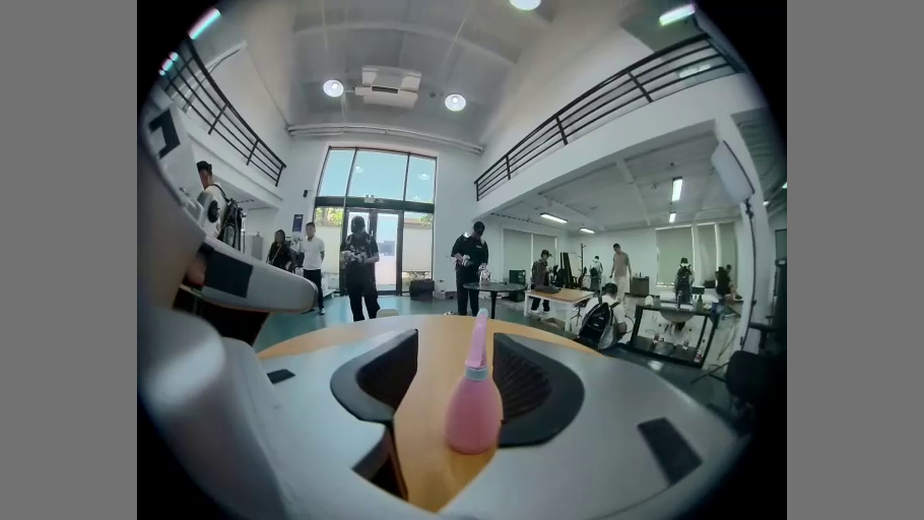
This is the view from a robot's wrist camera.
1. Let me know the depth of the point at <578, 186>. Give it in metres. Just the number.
2.03
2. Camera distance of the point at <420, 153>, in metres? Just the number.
3.45
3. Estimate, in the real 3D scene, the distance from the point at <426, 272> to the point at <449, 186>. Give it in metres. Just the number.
2.20
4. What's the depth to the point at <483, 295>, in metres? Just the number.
3.78
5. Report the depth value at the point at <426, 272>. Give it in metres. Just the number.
3.57
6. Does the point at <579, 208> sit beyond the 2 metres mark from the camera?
yes
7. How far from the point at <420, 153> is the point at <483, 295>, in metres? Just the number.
4.01
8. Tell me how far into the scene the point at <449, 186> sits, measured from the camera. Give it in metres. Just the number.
3.61
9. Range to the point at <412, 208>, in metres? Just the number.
3.43
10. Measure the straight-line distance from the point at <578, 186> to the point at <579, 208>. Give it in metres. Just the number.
1.18
